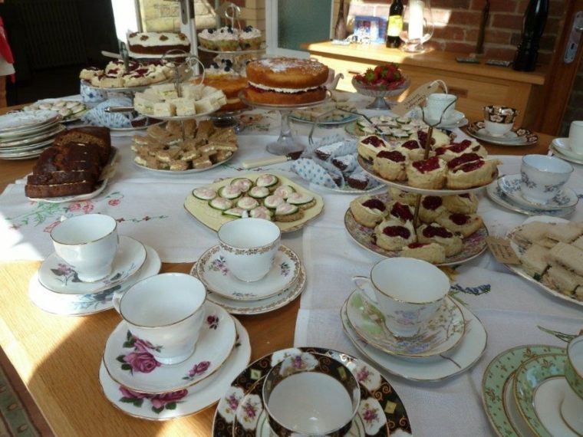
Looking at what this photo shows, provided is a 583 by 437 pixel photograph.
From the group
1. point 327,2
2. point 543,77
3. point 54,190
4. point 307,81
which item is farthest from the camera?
point 327,2

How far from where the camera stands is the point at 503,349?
72 cm

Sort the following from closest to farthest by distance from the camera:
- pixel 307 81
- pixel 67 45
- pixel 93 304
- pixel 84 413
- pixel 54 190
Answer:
1. pixel 84 413
2. pixel 93 304
3. pixel 54 190
4. pixel 307 81
5. pixel 67 45

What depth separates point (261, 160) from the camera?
140 cm

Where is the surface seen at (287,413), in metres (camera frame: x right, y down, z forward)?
(-0.01, 0.25, 0.54)

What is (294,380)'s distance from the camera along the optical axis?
21.5 inches

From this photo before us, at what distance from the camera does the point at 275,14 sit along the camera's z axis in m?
4.03

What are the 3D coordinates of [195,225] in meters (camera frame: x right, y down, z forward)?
(-0.24, 0.02, 1.08)

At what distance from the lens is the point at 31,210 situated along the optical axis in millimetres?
1126

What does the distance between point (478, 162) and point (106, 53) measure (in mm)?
1649

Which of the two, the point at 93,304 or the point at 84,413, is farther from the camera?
the point at 93,304

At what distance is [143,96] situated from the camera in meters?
1.39

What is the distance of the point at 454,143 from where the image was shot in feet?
3.43

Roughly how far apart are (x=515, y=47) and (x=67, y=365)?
309 centimetres

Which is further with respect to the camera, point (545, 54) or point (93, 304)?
point (545, 54)

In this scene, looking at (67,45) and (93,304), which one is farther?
(67,45)

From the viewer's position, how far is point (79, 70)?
6.60 m

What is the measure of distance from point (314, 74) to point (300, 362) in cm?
110

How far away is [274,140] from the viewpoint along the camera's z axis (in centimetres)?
161

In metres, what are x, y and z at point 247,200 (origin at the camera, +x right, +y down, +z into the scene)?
(-0.11, -0.05, 1.08)

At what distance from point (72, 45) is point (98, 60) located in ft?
1.57

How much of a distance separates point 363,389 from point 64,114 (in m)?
1.56

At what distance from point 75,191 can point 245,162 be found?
50 cm
